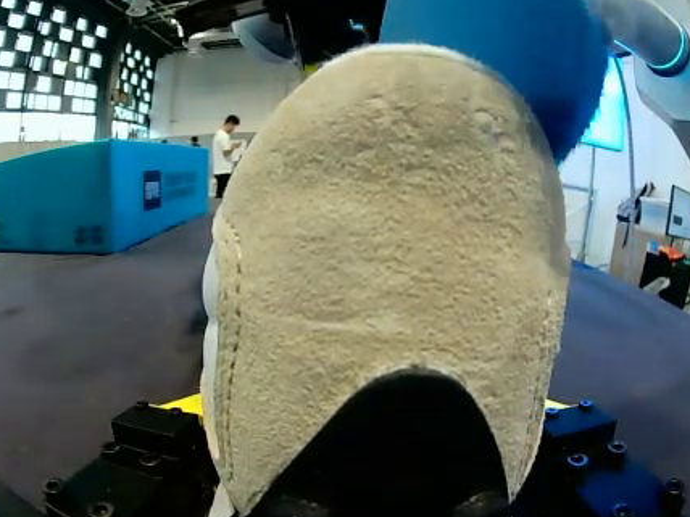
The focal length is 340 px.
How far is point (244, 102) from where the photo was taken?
17.574ft

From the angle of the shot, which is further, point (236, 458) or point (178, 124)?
point (178, 124)

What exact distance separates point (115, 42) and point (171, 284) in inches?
285.51

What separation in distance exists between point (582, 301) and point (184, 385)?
0.335m

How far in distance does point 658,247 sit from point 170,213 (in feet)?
8.866

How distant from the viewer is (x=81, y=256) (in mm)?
332

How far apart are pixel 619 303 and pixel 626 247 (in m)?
2.672

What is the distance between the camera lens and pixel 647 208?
1.982 m

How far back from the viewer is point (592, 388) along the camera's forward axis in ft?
0.470

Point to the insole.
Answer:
(498, 10)

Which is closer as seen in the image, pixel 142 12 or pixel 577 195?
pixel 577 195

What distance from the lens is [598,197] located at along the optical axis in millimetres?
2581

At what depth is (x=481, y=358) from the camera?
5.0 cm

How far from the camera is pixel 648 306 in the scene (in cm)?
25.3

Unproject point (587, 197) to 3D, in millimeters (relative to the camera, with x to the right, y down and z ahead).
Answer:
(2244, -577, 2555)

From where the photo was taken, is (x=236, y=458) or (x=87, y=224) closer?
(x=236, y=458)

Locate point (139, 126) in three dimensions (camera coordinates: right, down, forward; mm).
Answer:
(-4075, -2571, 5463)

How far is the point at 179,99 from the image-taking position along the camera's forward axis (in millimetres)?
5281
